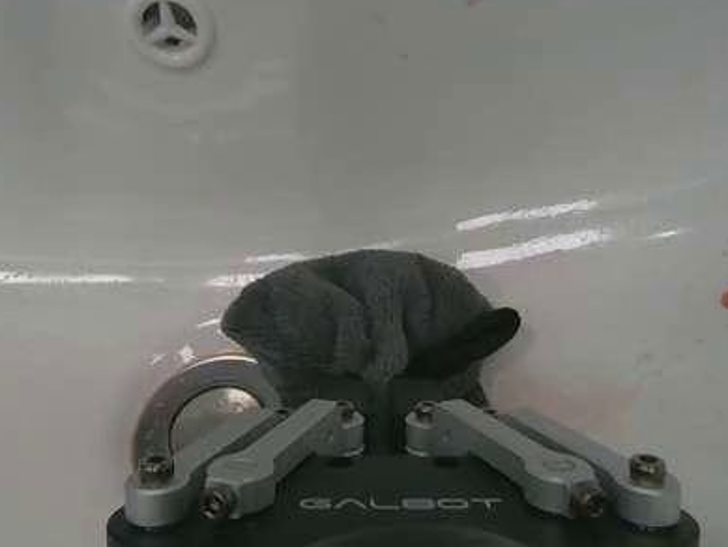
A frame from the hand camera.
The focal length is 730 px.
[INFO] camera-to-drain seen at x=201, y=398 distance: 0.262 m
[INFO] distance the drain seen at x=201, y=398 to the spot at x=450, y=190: 0.115 m
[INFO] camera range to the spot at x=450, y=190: 0.254 m
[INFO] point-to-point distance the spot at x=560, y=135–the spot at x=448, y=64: 0.045 m
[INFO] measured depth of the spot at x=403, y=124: 0.242 m
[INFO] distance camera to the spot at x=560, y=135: 0.240 m
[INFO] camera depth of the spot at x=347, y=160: 0.251 m
